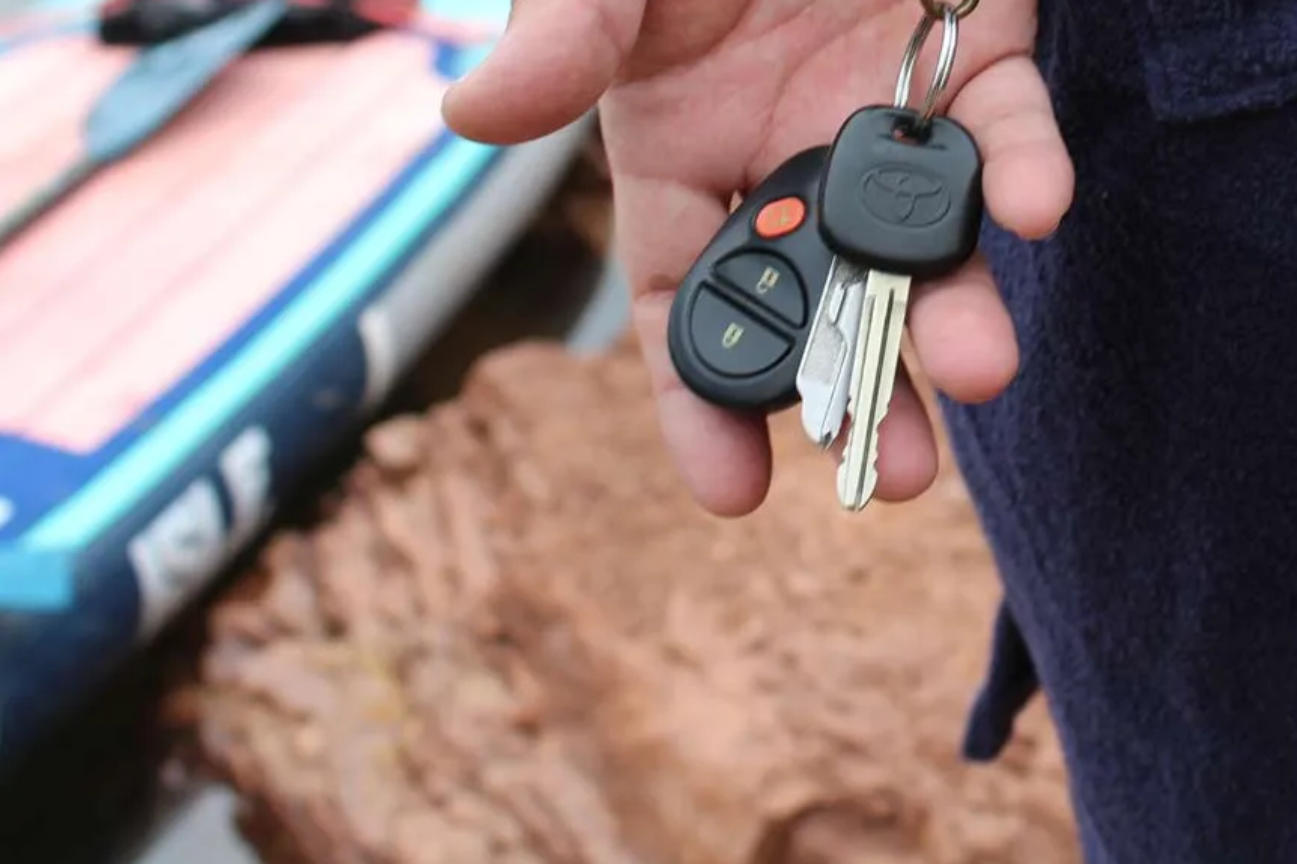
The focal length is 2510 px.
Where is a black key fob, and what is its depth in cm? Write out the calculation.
Location: (756, 292)
Edge pixels: (715, 402), (811, 146)
Span in the image = √((811 - 715)² + (402 - 146)²) = 273 px
Physical span ≈ 5.4 cm
Depth = focal length × physical span / span in the image = 2510 × 5.4 / 273 = 49.6 cm
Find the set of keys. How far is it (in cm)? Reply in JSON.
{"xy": [846, 240], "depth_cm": 48.3}
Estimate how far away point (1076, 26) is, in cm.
49.3
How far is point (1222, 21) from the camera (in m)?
0.466
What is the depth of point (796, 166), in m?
0.512
